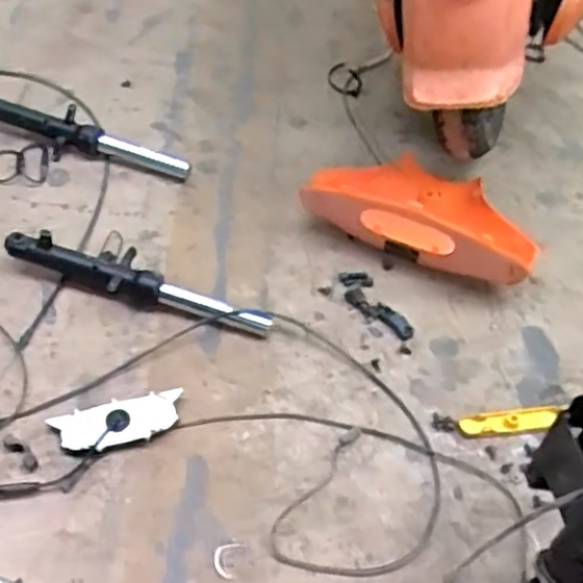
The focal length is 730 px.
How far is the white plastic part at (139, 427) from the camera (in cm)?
81.3
